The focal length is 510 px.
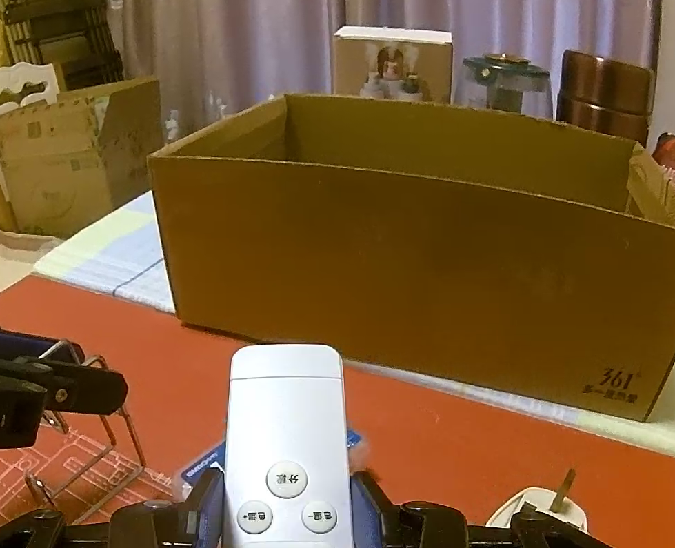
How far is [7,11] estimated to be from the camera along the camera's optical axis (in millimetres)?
1309

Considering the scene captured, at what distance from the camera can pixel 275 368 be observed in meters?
0.155

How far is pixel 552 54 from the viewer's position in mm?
1226

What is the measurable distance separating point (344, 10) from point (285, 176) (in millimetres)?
1331

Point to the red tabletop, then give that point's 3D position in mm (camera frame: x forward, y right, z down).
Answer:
[460,454], at (263, 69, 96)

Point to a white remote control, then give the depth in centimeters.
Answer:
(287, 482), 12.7 centimeters

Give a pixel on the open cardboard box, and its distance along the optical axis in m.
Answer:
[426,254], 0.275 m

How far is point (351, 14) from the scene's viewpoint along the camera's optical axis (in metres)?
1.358

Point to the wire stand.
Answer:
[133, 438]

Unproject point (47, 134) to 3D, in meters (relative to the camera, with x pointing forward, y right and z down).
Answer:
(1.095, -0.695, -0.373)

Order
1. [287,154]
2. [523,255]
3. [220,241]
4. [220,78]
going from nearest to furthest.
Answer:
[523,255] → [220,241] → [287,154] → [220,78]

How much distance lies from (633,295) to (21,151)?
1361 mm

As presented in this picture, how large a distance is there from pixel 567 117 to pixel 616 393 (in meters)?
0.367

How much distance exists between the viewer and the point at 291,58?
1550mm

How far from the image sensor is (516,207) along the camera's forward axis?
24.6cm

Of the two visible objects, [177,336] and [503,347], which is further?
[177,336]

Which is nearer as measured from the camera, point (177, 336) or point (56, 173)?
point (177, 336)

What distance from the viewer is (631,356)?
10.23 inches

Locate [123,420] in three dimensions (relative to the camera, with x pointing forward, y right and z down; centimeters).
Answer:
(27.9, -12.8, 8.5)

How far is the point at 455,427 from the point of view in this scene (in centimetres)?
28.1

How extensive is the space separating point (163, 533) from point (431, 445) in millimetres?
208
